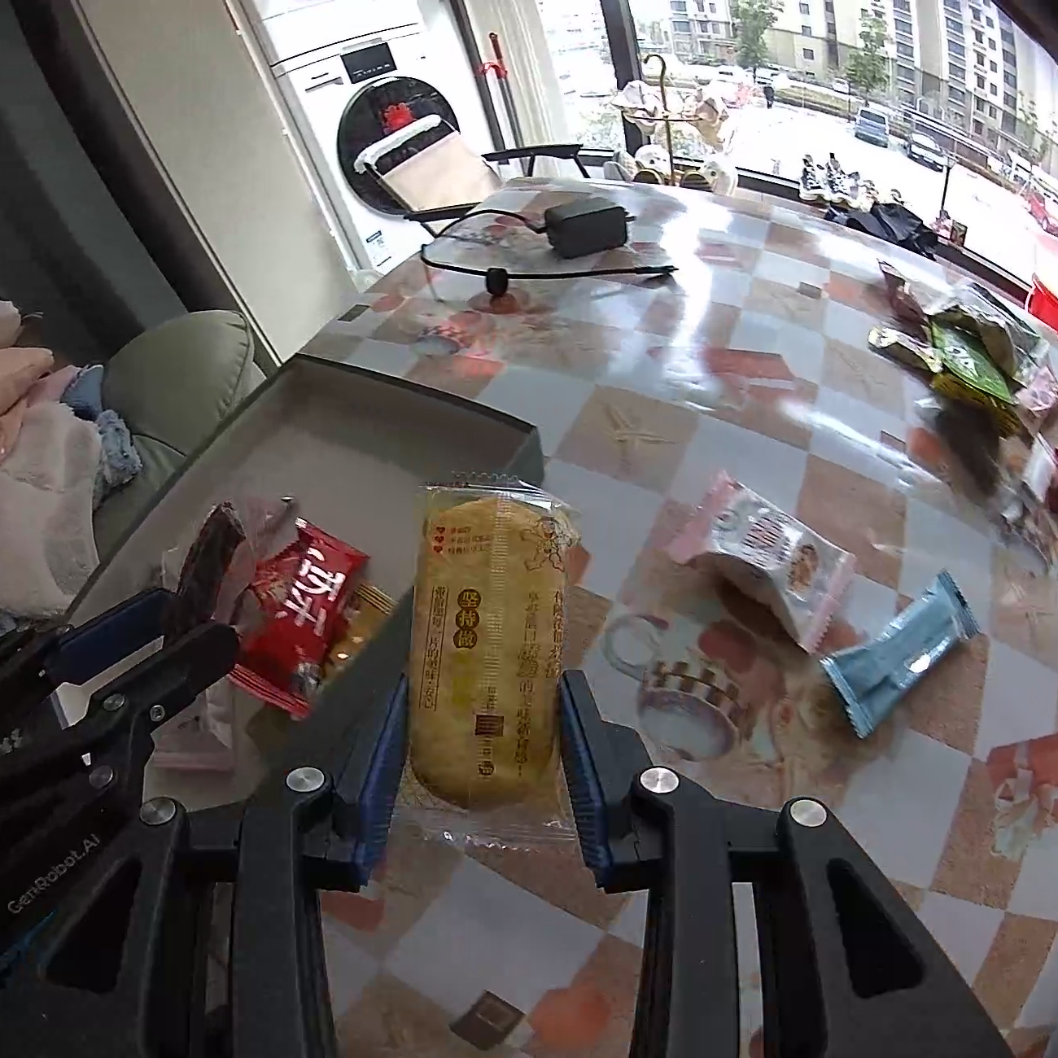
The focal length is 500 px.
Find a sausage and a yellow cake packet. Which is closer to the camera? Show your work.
Sausage: at (210, 554), depth ≈ 16.8 cm
Yellow cake packet: at (491, 636), depth ≈ 11.5 cm
Depths: 11.5 < 16.8
Answer: yellow cake packet
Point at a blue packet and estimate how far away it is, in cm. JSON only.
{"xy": [902, 652], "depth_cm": 15.2}
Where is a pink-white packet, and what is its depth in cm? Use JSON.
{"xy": [763, 554], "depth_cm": 18.6}
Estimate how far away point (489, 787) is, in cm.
10.5
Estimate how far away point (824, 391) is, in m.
0.244
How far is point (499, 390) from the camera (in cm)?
30.0
